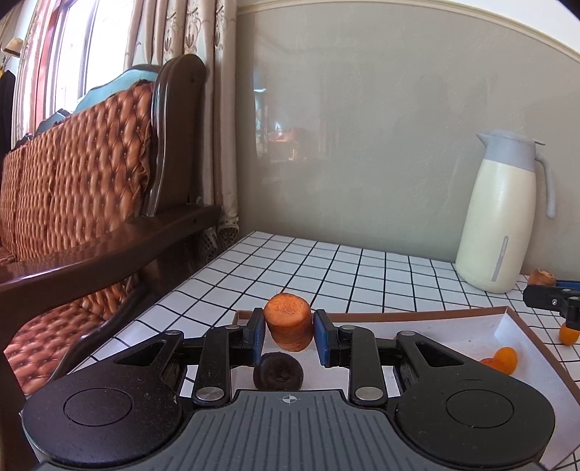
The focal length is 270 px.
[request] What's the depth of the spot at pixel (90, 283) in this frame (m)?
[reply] About 0.278 metres.
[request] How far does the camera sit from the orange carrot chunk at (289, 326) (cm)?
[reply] It's 13.1 centimetres away.
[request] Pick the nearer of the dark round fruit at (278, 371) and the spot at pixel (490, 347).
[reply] It's the dark round fruit at (278, 371).
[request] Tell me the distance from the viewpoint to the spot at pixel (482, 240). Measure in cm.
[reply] I'd estimate 36.1 centimetres.
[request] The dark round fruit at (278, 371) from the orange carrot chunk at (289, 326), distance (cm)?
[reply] ~10.0 centimetres
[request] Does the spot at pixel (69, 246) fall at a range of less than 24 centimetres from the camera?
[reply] No.
